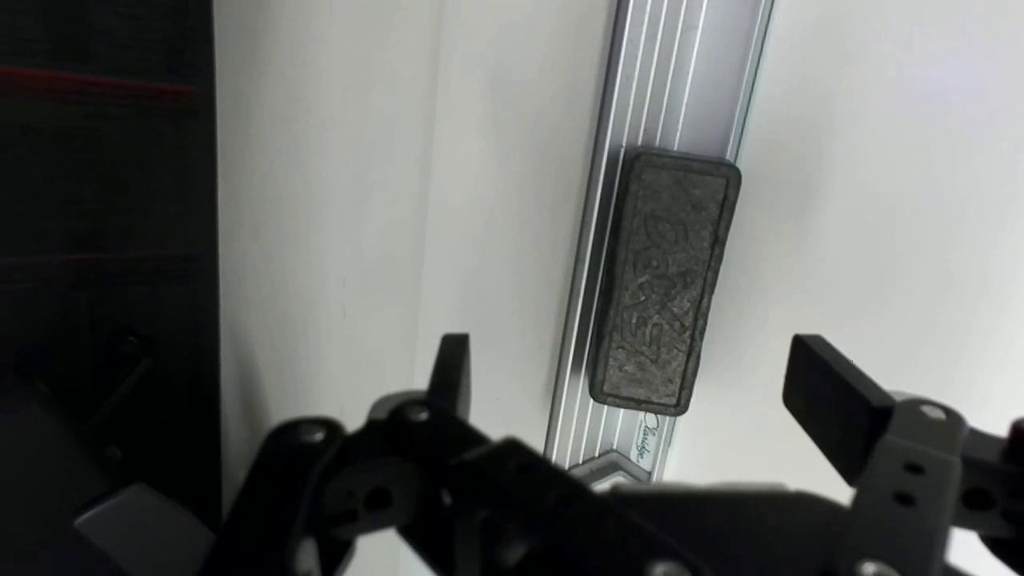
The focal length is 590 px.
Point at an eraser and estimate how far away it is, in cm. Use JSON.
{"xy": [668, 280], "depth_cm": 28.4}
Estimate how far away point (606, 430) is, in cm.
34.7
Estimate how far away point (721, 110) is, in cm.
30.4
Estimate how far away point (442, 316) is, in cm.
55.9
